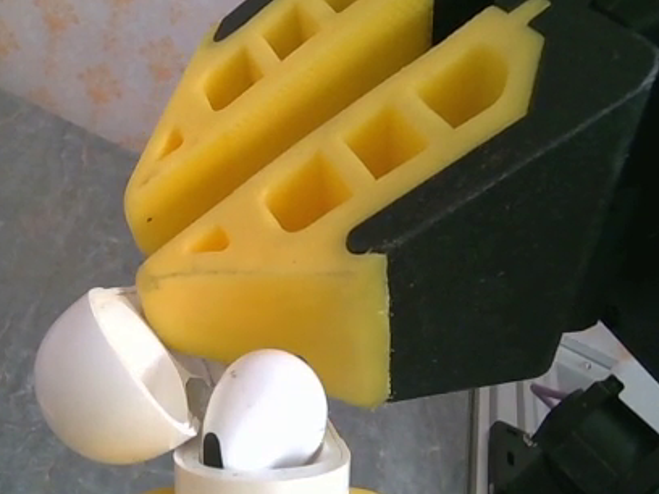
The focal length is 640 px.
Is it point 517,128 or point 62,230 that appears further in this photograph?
point 62,230

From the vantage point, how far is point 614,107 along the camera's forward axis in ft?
0.23

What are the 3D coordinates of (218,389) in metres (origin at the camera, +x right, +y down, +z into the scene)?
(-0.013, 0.017, 0.075)

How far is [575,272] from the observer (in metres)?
0.09

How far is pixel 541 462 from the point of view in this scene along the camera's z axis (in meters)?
0.48

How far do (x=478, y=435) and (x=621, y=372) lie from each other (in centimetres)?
18.2

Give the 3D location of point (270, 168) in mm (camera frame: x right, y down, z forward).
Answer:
(-8, -11, 90)

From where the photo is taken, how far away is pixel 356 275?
0.07 meters

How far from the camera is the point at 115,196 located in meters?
0.64

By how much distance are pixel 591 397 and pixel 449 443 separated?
157 millimetres

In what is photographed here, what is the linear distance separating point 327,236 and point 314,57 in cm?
3.6

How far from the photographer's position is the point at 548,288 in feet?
0.30

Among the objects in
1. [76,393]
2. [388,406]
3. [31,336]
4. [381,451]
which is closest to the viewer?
[76,393]

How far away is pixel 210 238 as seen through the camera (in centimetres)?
8.9

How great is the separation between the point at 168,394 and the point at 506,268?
4.5 cm

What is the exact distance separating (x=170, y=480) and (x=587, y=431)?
275mm

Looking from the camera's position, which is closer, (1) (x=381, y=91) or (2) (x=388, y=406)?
(1) (x=381, y=91)

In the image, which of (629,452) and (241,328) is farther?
(629,452)

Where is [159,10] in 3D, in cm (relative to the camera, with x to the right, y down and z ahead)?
(-19.1, -26.4, 70.8)

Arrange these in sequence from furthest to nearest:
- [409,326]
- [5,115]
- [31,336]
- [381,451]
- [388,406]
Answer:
[5,115] → [388,406] → [381,451] → [31,336] → [409,326]

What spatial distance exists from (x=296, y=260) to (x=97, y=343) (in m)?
0.03

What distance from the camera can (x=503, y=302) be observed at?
0.09 meters

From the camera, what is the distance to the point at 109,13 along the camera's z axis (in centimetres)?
71.9
